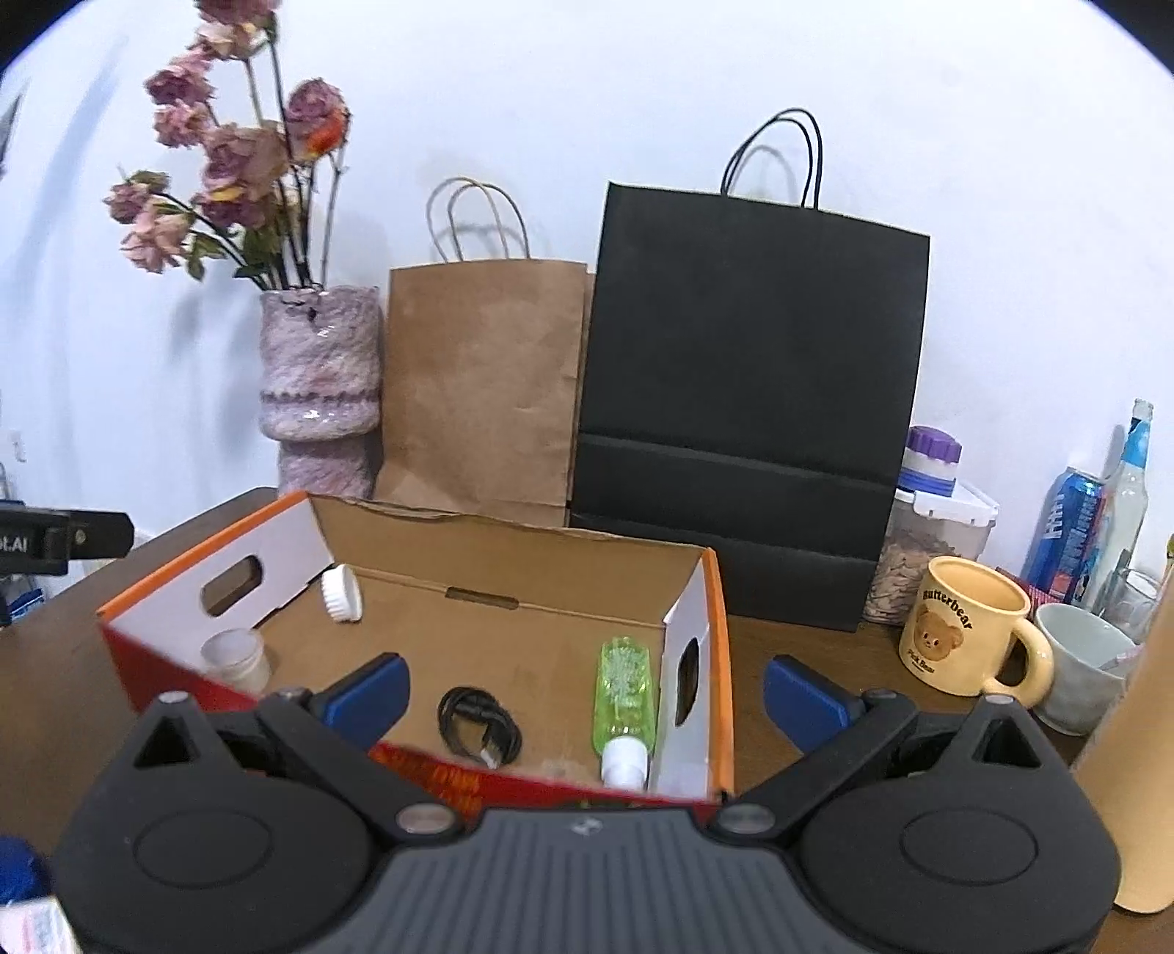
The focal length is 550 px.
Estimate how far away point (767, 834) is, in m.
0.053
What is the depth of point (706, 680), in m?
0.253
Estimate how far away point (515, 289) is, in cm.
43.8
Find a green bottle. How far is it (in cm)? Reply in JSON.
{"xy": [625, 707], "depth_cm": 27.2}
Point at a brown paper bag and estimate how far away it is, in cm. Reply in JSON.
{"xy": [483, 339], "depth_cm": 45.5}
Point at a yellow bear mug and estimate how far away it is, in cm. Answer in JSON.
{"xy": [968, 617], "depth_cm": 31.4}
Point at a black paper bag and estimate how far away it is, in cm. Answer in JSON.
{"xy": [756, 336], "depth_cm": 36.4}
